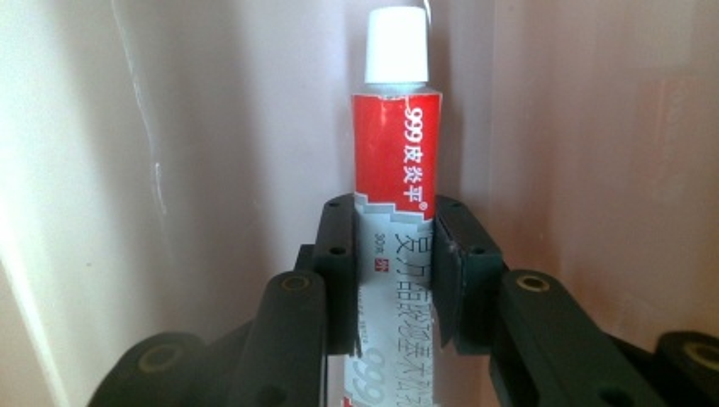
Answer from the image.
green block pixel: Not found
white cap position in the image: [395, 46]
